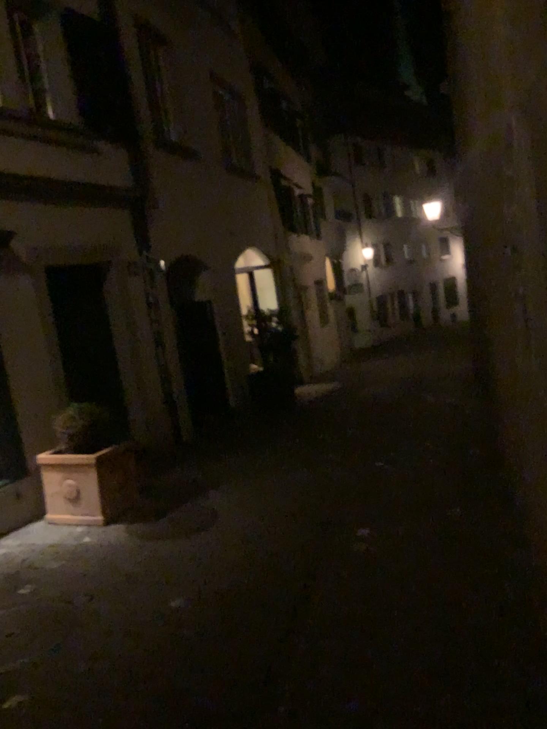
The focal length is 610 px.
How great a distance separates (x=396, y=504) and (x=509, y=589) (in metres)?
1.54

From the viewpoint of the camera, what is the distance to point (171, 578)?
12.2 feet

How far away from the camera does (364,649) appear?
2711 millimetres

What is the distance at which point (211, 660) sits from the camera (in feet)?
9.11

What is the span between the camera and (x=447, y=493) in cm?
453

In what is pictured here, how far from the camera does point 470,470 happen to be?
4.95 m

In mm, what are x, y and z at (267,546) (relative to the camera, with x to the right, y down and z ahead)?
(-29, 1250, 4027)

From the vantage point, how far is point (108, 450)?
4.90 m

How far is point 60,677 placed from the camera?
9.18ft

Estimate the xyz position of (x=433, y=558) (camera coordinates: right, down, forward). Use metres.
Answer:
(0.92, 1.15, 3.49)

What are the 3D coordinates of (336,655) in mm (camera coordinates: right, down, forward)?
(283, 1319, 2707)

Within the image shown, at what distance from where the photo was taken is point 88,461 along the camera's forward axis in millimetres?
4758

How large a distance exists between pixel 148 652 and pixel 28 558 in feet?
5.80

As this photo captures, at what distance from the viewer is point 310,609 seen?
314 centimetres
